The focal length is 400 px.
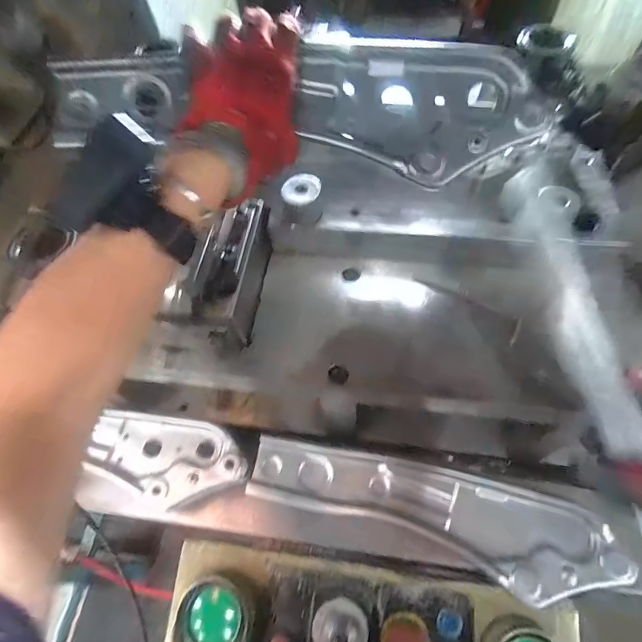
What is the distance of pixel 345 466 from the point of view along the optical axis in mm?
516

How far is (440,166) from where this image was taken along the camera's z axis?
1.176 feet

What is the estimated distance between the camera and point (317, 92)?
35.8 centimetres

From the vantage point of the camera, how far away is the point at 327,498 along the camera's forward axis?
51.3 centimetres

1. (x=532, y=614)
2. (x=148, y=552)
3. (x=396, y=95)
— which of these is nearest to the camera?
(x=396, y=95)

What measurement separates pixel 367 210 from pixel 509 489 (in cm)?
37.0

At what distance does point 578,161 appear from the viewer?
0.46 m

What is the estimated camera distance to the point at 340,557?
20.53 inches

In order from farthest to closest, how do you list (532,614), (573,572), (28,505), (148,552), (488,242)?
(148,552) > (532,614) > (573,572) > (488,242) > (28,505)

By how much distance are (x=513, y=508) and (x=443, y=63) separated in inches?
18.88

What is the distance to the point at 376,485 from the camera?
50.7 centimetres

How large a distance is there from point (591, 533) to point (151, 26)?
3.532 ft

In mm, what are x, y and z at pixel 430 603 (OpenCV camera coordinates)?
(138, 356, 507)

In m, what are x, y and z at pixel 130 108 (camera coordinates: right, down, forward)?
(-0.173, -0.194, 0.365)

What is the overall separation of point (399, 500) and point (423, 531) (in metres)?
0.04

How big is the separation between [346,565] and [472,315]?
1.190ft

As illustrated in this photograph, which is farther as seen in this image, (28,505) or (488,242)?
(488,242)

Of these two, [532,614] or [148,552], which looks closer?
[532,614]

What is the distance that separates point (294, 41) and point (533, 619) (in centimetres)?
66.9

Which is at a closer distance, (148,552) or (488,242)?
(488,242)

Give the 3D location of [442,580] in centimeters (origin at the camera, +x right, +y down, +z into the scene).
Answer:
(15.2, 32.3, 50.0)

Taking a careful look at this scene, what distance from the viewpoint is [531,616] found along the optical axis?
1.585 feet

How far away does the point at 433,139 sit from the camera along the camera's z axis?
36.1 cm
